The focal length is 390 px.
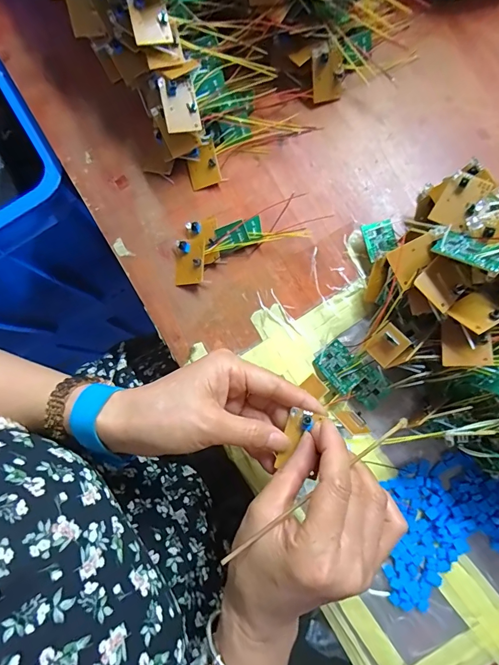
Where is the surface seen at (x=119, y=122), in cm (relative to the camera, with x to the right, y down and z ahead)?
(-13.8, -22.3, 41.8)

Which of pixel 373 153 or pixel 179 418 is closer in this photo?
pixel 179 418

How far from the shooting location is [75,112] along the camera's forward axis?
42.6cm

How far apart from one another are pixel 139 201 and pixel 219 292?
0.130 meters

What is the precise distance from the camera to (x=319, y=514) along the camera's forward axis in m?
0.212

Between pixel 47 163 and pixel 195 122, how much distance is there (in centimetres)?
18.7

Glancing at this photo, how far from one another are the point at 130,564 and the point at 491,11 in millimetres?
618

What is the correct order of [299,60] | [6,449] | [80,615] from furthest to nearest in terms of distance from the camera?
[299,60], [6,449], [80,615]

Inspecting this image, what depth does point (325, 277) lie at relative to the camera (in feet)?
1.223

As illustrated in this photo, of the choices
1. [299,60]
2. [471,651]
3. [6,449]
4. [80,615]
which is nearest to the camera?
[80,615]

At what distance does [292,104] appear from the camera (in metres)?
0.405

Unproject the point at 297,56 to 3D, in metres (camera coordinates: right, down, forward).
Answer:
(0.047, -0.267, 0.380)

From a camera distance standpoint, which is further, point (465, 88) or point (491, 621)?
point (465, 88)

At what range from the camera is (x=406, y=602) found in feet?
1.029

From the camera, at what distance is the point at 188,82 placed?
35.2 cm

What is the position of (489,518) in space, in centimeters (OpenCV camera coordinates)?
(19.5, 15.1, 32.1)

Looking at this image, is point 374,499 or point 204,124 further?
point 204,124

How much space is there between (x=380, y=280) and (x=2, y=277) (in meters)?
0.467

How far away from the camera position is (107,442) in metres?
0.258

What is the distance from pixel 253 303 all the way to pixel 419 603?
28.2 cm

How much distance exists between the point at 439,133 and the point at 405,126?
0.034m

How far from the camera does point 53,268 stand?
55.9 cm

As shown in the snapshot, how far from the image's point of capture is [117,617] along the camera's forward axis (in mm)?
210
